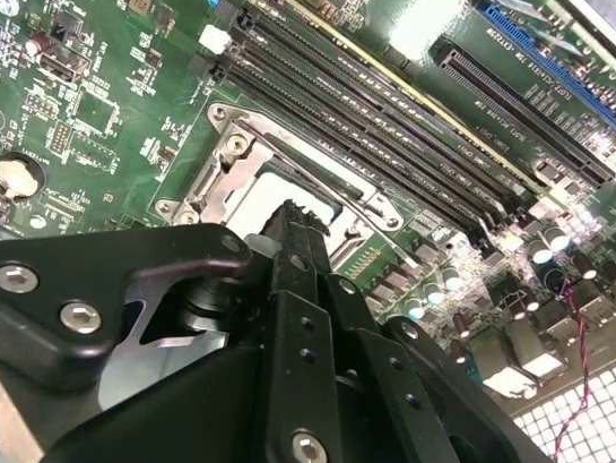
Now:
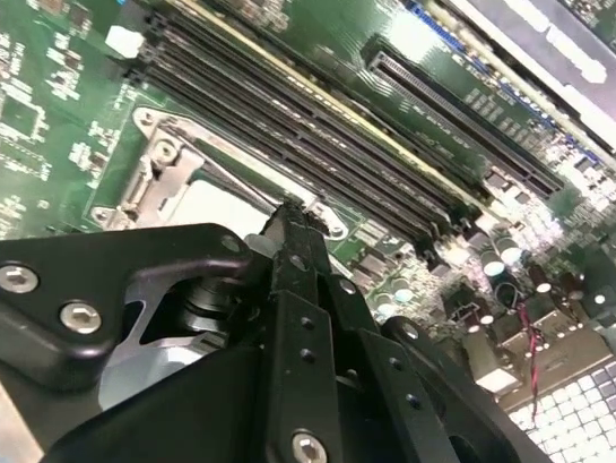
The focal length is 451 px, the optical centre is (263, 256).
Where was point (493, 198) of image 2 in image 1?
[545, 189]
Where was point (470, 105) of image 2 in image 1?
[529, 100]
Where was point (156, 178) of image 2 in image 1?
[225, 170]
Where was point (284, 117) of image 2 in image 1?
[353, 111]
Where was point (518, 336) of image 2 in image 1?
[562, 322]
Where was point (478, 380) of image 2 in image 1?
[524, 366]
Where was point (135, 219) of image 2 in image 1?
[199, 211]
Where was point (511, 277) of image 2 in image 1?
[557, 265]
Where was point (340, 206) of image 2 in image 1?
[397, 198]
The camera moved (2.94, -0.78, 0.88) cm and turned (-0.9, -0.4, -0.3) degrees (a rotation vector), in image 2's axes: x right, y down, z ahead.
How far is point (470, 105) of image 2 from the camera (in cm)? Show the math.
Same point in image 1: (529, 100)
Lens distortion: small
Corrected for the turn = (529, 100) rotated by (0.9, 0.4, 0.3) degrees = (536, 93)
Parallax in x = 536 − 470 = 66 px
Pixels from centre = 536 − 263 = 273 px
Depth = (focal length × move right − pixels from centre × move ahead) / parallax = (451 × 2.94 − 273 × 0.88) / 66 = (1325.94 − 240.24) / 66 = 1085.7 / 66 = 16.4 cm
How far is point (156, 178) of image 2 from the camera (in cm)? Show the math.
Same point in image 1: (225, 170)
Lens distortion: small
Corrected for the turn = (225, 170) rotated by (0.9, 0.4, 0.3) degrees = (229, 162)
Parallax in x = 229 − 156 = 73 px
Pixels from centre = 229 − 263 = -34 px
Depth = (focal length × move right − pixels from centre × move ahead) / parallax = (451 × 2.94 − (-34) × 0.88) / 73 = (1325.94 − (-29.92)) / 73 = 1355.86 / 73 = 18.6 cm
